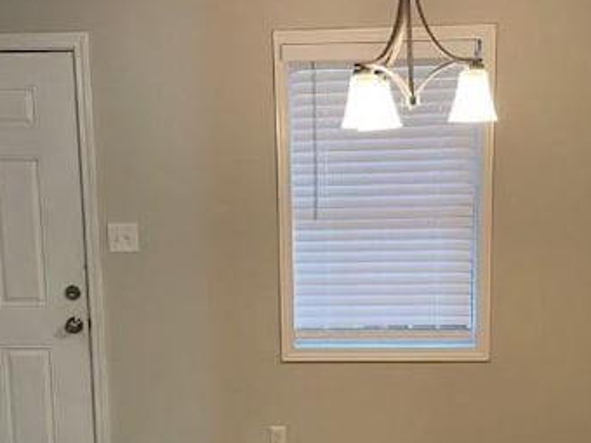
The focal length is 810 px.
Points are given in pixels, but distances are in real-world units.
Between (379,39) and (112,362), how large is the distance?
178 cm

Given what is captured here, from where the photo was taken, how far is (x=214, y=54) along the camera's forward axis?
3377 mm

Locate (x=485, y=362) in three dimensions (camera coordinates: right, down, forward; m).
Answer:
(0.81, 0.60, 3.39)

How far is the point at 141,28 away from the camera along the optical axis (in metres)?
3.39

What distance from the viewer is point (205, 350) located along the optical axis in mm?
3472

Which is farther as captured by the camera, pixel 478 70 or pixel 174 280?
pixel 174 280

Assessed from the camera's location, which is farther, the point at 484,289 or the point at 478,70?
the point at 484,289

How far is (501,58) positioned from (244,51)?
104 centimetres

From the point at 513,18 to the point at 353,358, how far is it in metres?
1.53

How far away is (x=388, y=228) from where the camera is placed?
11.3 feet

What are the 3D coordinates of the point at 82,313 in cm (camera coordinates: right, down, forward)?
(-92, 40, 348)

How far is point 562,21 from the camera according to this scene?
3265 millimetres

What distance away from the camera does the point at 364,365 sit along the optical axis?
11.3 ft

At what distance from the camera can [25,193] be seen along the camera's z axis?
3.45 m

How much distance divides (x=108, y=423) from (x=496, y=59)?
2.25 m

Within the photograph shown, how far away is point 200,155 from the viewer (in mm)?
3406

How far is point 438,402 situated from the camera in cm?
343

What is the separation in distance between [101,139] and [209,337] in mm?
952

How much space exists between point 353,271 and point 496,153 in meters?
0.77

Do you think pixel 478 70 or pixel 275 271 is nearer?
pixel 478 70

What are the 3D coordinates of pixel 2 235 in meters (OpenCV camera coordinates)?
(-1.25, 0.06, 3.47)
